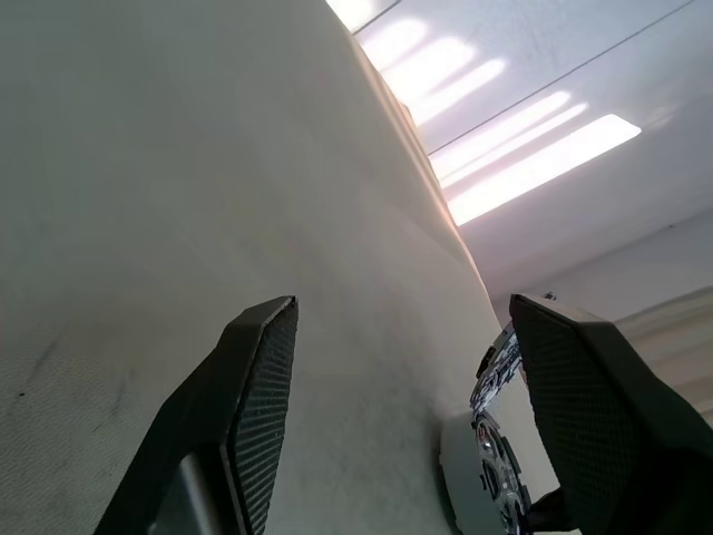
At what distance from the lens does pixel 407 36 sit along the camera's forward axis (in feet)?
2.965

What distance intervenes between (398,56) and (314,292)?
0.821 meters

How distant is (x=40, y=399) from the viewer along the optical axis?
4.25 inches

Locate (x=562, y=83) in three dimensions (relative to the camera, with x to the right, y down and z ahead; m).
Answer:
(0.463, -0.435, 1.014)

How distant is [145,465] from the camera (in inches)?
2.32

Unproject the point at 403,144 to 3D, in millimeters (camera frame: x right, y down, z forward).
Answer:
(80, -242, 845)

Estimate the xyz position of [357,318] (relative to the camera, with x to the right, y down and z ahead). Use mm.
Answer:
(-3, 32, 295)

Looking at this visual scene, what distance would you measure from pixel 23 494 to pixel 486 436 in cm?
26.5

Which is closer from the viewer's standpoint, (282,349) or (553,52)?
(282,349)

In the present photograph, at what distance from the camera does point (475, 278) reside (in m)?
0.836

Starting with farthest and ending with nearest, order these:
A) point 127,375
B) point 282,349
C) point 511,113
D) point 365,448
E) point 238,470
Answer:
point 511,113 → point 365,448 → point 127,375 → point 282,349 → point 238,470

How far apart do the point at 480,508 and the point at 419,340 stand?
14.7 centimetres

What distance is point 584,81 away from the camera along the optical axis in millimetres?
1021

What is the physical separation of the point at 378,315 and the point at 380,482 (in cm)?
12.3

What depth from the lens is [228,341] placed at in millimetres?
77

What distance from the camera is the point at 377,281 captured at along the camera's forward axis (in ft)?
1.173

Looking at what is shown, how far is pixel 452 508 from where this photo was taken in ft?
0.956

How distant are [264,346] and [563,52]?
3.670ft

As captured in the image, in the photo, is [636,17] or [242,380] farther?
[636,17]

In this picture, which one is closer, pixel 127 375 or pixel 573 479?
pixel 573 479

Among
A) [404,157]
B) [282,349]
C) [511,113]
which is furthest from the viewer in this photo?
[511,113]

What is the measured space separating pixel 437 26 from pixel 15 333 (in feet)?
3.206

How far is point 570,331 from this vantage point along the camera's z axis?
7.7 cm
